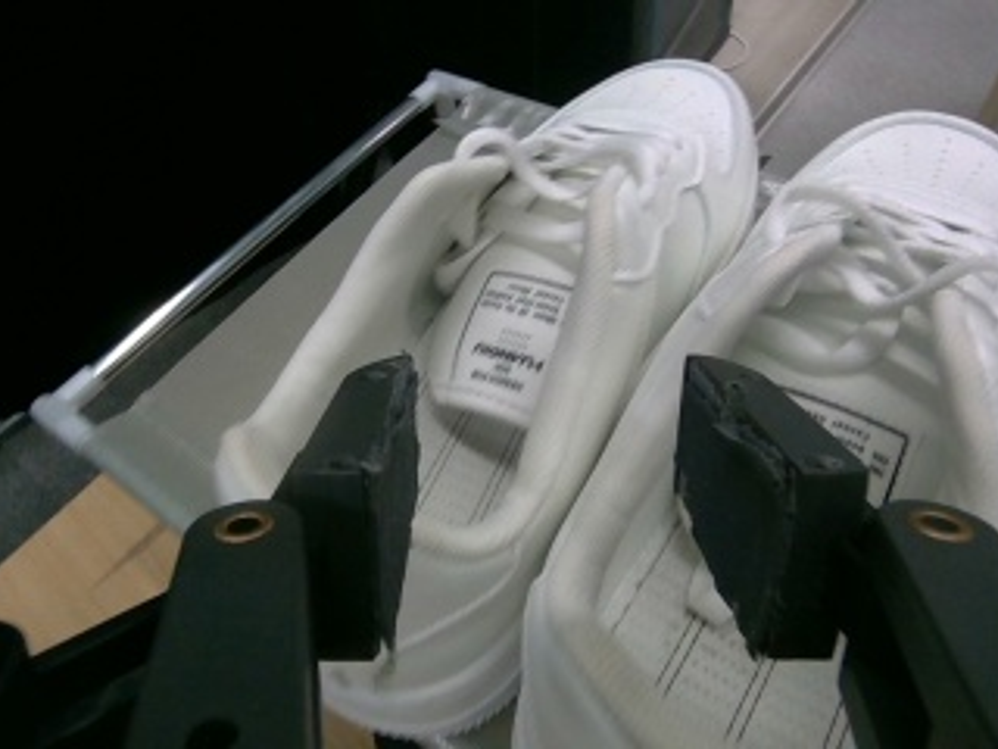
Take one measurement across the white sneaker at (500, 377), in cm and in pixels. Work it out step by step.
Actual size ≈ 8.1 cm
Edge pixels: (334, 293), (609, 432)
Apparent size = √((609 - 334)² + (432 - 293)²) = 308 px
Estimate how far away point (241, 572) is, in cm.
6.2
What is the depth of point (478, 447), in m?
0.207
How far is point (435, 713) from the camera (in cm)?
17.0
